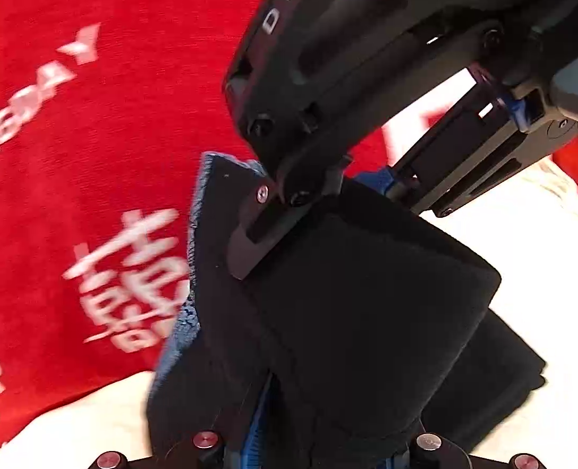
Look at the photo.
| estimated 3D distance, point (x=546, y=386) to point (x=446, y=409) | 3.9 inches |
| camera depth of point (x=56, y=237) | 10.9 inches |
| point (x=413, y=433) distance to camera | 2.9 inches |
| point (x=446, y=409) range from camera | 7.8 inches |
